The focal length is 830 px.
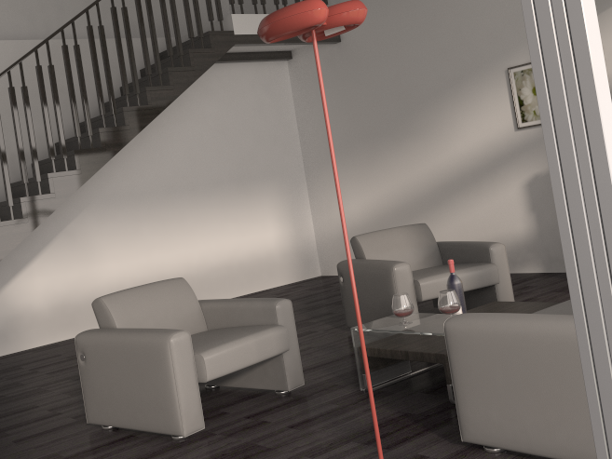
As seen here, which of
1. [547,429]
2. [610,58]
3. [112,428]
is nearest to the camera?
[547,429]

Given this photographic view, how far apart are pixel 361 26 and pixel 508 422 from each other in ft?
21.3

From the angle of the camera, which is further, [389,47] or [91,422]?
[389,47]

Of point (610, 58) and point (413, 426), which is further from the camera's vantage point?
point (610, 58)

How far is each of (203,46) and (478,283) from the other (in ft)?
12.8

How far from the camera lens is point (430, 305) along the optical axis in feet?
22.9

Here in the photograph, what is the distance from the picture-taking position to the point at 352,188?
9575 millimetres

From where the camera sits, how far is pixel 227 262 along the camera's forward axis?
9357 millimetres

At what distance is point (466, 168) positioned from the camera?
8312 mm

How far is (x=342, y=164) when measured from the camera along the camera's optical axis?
9641mm

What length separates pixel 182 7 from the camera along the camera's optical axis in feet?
33.9

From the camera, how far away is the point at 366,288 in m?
5.94

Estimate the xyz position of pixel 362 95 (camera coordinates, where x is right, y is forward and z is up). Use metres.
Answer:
(0.63, 9.22, 1.50)

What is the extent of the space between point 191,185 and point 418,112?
260cm

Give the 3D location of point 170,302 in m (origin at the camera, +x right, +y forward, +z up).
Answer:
(-0.81, 4.88, -0.43)

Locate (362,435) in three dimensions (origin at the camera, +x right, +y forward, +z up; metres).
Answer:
(0.25, 3.84, -0.93)

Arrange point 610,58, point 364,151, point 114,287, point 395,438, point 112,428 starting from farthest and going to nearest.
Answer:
point 364,151 > point 114,287 > point 610,58 > point 112,428 > point 395,438

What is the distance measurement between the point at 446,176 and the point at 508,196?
742 millimetres

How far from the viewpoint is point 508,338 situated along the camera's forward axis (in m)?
3.20

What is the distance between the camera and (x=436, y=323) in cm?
434

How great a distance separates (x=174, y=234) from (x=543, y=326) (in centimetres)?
627

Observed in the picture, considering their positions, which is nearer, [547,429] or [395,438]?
[547,429]

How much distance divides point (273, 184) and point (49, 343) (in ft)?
10.7
